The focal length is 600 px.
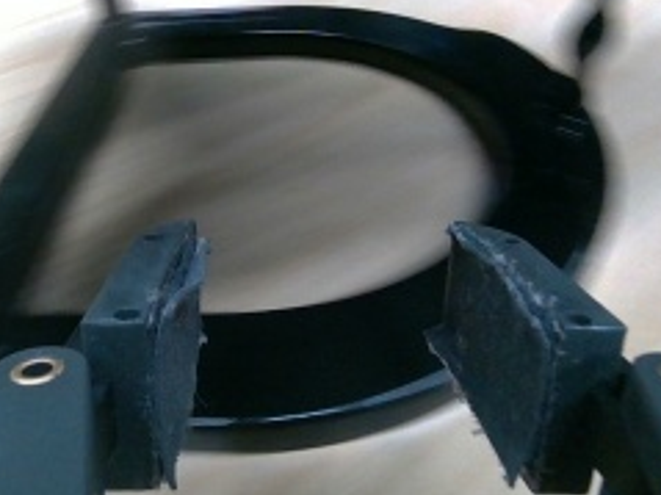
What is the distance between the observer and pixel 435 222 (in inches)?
9.09

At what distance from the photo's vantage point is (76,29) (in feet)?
1.16

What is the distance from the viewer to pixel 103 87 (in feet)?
0.98

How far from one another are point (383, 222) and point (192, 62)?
0.16 m

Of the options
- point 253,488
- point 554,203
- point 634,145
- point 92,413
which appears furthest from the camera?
point 634,145

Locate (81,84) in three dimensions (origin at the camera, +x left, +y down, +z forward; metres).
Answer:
(0.131, -0.086, 0.301)

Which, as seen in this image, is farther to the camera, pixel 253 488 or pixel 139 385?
pixel 253 488

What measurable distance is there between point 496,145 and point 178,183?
0.13 meters

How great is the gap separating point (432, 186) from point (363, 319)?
0.09 meters

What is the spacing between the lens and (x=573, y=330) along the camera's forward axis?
0.07m

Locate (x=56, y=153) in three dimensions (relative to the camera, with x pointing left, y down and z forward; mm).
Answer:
(123, -42, 256)

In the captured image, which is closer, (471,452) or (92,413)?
(92,413)

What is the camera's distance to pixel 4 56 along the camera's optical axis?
12.84 inches

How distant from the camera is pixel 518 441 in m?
0.08

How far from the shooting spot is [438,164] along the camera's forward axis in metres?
0.26

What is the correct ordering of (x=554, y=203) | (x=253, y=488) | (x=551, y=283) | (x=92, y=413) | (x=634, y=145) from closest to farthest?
(x=92, y=413), (x=551, y=283), (x=253, y=488), (x=554, y=203), (x=634, y=145)

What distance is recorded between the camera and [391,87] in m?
0.30

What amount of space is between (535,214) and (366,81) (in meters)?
0.13

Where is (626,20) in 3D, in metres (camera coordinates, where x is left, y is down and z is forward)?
(-0.172, -0.133, 0.368)

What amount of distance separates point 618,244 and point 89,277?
0.614ft

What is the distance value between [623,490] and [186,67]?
0.973 ft

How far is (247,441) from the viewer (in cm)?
15.5

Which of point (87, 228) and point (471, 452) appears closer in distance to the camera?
point (471, 452)
